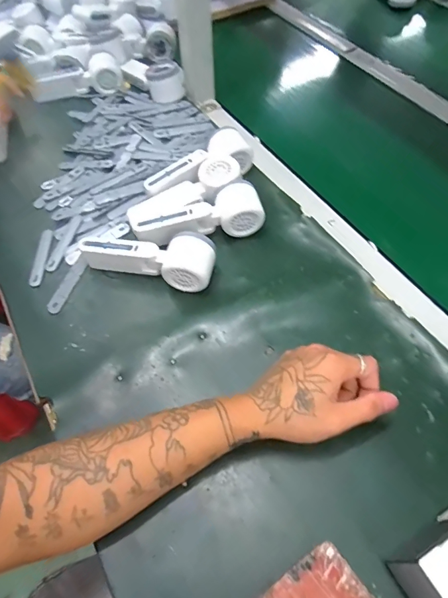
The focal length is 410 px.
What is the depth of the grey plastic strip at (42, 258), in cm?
54.0
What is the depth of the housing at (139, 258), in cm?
50.9
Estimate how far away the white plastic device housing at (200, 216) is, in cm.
54.1
